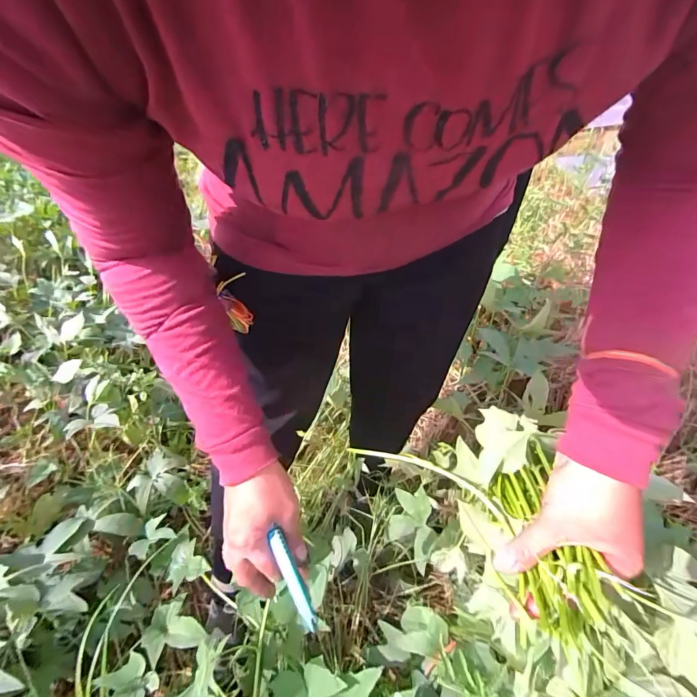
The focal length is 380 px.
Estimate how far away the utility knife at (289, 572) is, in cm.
34.4
